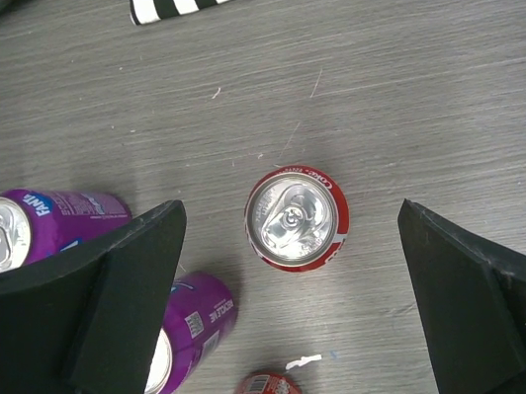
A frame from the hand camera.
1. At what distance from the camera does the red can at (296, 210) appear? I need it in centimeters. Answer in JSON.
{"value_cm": 22.3}
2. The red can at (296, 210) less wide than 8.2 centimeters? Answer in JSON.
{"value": true}
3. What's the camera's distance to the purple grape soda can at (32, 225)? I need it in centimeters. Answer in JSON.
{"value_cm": 24.7}
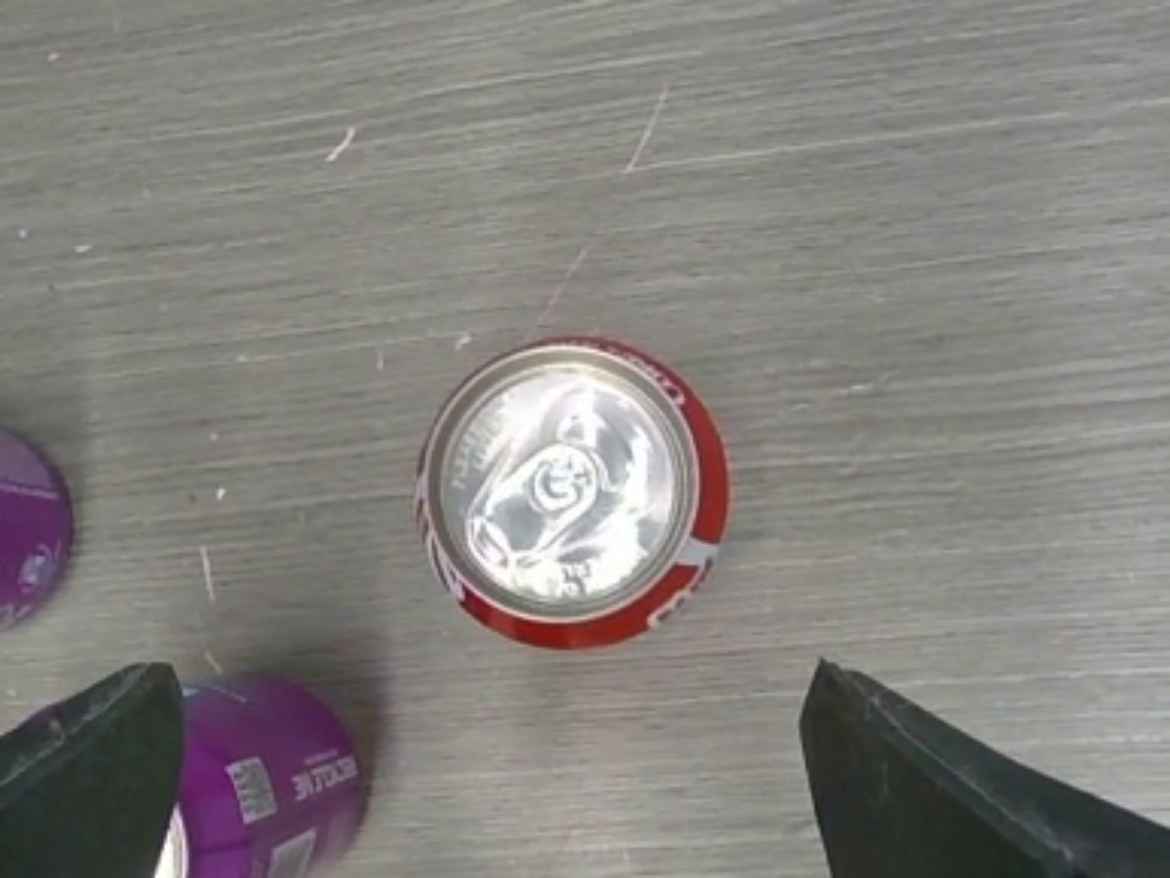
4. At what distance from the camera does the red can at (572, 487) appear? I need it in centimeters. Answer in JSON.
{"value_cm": 23.1}
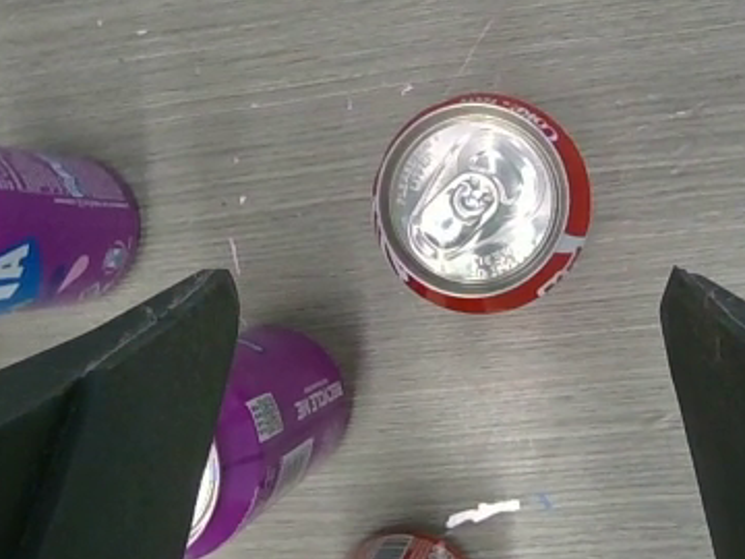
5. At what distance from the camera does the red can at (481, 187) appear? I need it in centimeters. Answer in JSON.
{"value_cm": 22.4}
